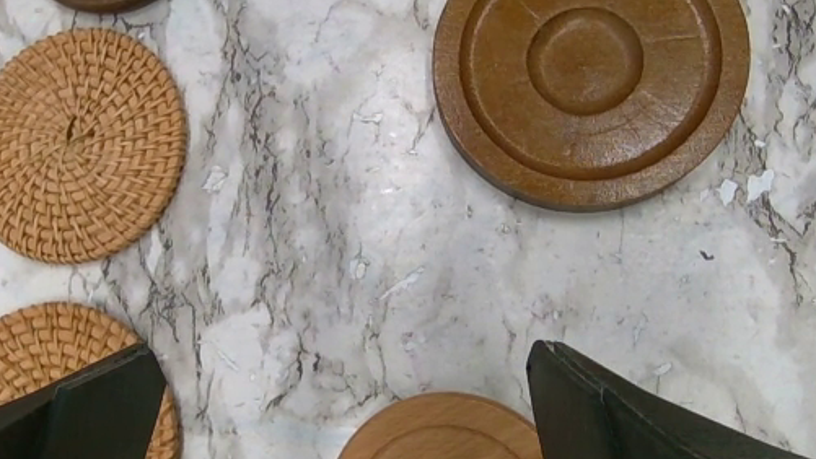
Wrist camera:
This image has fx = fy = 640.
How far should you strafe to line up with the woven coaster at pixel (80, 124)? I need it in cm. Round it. About 11cm to the left.
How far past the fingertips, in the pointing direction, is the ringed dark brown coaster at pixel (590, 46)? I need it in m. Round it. 0.13m from the fingertips.
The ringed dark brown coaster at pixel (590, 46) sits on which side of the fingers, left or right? The ringed dark brown coaster at pixel (590, 46)? right.
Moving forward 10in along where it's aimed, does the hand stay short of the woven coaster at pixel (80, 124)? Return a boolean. False
